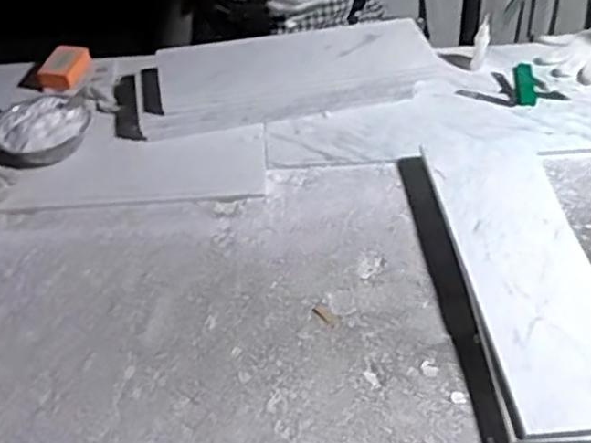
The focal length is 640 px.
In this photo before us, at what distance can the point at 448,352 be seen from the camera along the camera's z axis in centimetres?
76.2

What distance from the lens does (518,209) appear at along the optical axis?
86.4cm

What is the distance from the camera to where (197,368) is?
0.756 meters

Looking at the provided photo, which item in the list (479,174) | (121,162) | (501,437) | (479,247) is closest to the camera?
(501,437)

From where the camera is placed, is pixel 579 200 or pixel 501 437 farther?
pixel 579 200

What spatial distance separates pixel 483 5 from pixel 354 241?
1518 mm

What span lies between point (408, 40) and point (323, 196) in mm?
359

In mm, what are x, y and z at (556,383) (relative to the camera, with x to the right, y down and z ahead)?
(277, 172, 691)

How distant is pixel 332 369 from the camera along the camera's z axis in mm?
748

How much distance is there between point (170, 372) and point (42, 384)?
15.2cm

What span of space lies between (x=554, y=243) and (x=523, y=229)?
0.130 ft

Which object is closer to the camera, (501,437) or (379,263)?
(501,437)

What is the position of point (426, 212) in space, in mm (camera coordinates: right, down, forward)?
(186, -13, 921)

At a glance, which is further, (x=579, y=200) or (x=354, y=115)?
(x=354, y=115)

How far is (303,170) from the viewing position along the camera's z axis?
0.992 metres

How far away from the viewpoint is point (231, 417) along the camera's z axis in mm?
706

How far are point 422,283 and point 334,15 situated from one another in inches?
26.70

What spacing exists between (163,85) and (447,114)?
46.6 centimetres

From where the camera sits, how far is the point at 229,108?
41.18 inches

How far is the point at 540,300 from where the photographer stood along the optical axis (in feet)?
2.523

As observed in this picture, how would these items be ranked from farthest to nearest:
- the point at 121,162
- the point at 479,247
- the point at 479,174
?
the point at 121,162
the point at 479,174
the point at 479,247

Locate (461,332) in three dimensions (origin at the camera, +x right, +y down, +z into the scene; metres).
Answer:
(0.200, 0.133, 0.779)

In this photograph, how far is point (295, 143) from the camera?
1.028 meters
